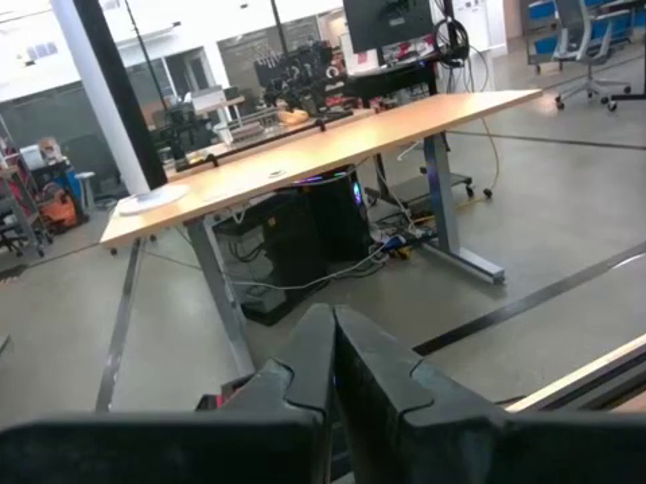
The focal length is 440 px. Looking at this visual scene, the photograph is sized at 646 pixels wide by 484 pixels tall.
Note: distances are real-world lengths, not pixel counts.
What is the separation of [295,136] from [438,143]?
0.726 metres

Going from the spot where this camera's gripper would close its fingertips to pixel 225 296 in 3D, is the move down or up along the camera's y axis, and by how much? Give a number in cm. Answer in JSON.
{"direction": "down", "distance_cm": 21.6}

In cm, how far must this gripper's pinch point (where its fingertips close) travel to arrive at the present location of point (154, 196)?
171.1

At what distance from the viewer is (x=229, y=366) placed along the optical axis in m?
1.890

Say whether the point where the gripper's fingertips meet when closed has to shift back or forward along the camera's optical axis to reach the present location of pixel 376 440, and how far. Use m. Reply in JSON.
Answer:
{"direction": "back", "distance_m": 0.039}

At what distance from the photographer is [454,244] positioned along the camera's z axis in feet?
7.402

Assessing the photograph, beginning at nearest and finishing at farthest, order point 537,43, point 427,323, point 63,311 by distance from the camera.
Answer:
point 427,323, point 63,311, point 537,43

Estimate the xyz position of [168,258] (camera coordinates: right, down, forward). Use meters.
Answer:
(-1.204, 0.131, 3.318)

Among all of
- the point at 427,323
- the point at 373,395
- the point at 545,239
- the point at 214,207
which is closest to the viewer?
the point at 373,395

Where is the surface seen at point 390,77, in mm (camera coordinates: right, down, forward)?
(387, -955, 2559)

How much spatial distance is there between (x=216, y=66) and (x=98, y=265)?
206.8 centimetres

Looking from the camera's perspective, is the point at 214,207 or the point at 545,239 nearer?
the point at 214,207

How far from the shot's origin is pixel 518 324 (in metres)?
1.741

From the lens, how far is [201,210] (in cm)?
146.0

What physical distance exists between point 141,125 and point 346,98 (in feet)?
4.954

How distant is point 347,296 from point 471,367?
775 millimetres

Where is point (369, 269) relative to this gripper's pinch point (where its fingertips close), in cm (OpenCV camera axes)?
(24.8, 13.3, 233.0)

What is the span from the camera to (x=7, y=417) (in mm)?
1900

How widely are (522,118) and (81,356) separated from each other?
4.485 metres

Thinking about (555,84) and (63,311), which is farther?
(555,84)

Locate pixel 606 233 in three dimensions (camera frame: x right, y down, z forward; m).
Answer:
(1.381, -0.042, 2.217)

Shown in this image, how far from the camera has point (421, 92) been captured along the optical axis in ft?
8.502

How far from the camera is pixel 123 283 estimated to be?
310.0cm

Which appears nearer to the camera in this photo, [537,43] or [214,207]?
[214,207]

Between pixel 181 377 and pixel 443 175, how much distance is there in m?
1.538

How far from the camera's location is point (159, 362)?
2.040 meters

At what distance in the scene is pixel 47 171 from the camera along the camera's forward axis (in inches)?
176.99
